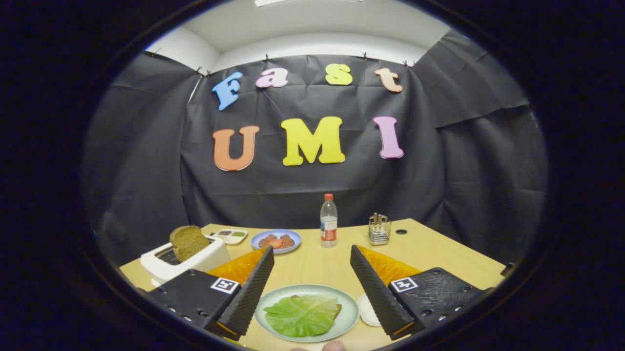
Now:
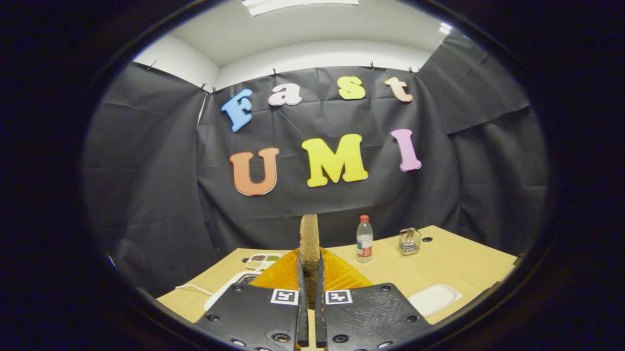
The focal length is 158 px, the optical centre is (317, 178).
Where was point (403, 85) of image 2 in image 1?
[394, 76]
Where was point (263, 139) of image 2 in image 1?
[246, 118]
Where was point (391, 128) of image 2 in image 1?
[374, 115]
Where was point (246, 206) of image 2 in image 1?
[222, 181]
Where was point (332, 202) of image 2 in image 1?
[306, 182]
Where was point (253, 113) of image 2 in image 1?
[240, 94]
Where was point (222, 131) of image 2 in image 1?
[210, 110]
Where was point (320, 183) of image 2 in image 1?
[295, 162]
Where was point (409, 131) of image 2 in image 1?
[393, 120]
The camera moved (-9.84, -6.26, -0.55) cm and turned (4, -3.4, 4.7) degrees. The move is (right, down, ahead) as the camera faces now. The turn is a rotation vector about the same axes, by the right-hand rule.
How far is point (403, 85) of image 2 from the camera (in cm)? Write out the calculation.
Match in image 1: (394, 76)
Lens distortion: too large to triangulate
Depth by eye ~ 88.3 cm
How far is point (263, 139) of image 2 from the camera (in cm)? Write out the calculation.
Match in image 1: (246, 118)
Lens distortion: too large to triangulate
Depth by eye ~ 93.9 cm
